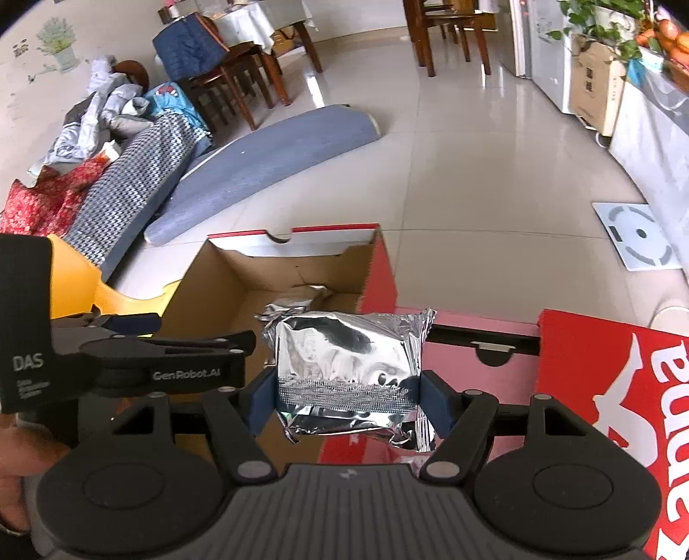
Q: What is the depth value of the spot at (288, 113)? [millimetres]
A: Approximately 1649 millimetres.
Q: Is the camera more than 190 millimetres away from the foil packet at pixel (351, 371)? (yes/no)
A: No
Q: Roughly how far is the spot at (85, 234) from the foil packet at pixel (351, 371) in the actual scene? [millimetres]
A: Roughly 1293 millimetres in a straight line.
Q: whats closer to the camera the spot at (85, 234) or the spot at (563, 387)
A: The spot at (563, 387).
